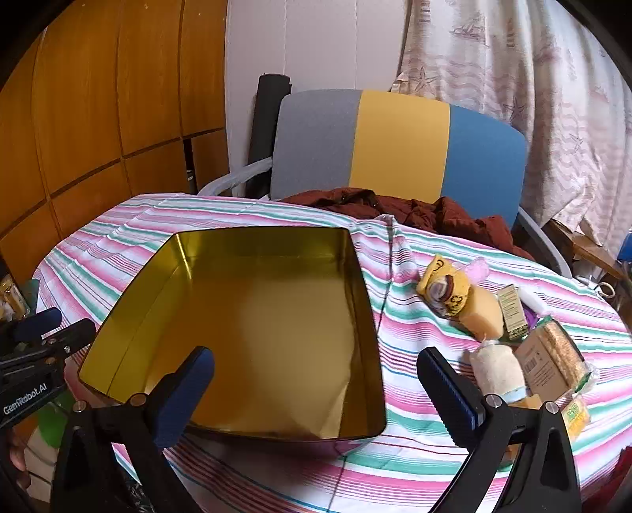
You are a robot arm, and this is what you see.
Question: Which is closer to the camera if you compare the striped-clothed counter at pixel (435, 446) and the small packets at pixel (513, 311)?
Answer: That would be the striped-clothed counter.

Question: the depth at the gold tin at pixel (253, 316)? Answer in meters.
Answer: The depth is 0.276 m.

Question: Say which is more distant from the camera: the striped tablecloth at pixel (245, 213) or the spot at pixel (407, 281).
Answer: Looks like the striped tablecloth at pixel (245, 213).

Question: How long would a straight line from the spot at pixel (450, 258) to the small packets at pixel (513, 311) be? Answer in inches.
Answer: Roughly 6.6 in in a straight line.

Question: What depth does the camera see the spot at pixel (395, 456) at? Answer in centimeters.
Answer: Roughly 15.0 cm from the viewpoint.

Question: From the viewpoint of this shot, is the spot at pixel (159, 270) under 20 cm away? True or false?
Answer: False

